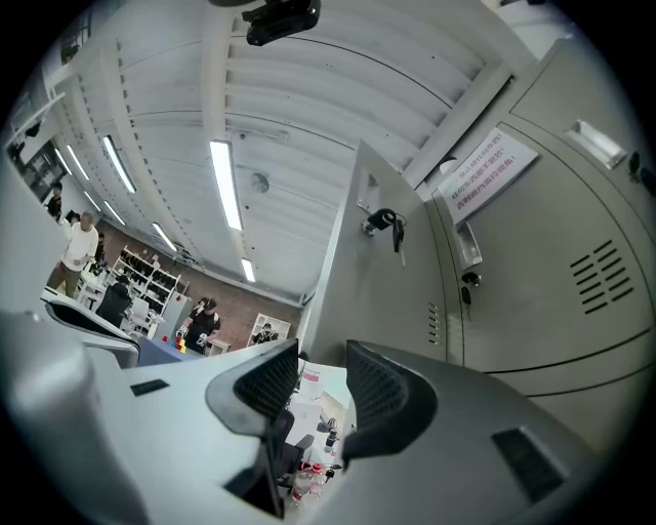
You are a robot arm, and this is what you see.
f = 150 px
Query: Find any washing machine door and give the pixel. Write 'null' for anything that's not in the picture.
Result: null
Query: Which is at less depth: the locker door near (383,298) or pixel (204,173)? Write 'null' for anything that's not in the picture.
Result: the locker door near (383,298)
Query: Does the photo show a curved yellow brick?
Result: no
Query: Determine whether pixel (380,255) or pixel (331,403) is closer to the camera.
Result: pixel (380,255)
Query: Tell me which of pixel (281,400) and pixel (258,266) sits nearer to the lens.
Result: pixel (281,400)
